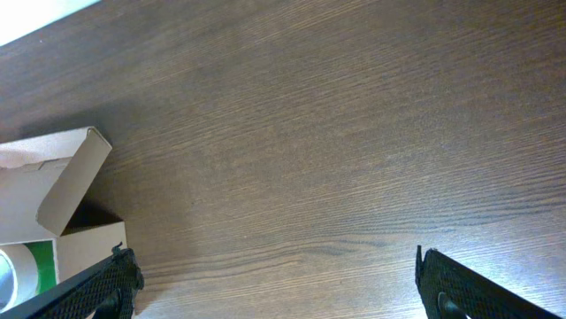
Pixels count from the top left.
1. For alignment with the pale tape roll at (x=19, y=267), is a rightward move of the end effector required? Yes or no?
no
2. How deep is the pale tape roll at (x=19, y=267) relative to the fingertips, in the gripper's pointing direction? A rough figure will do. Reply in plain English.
To be level with the pale tape roll at (x=19, y=267), the gripper must still advance 19 centimeters.
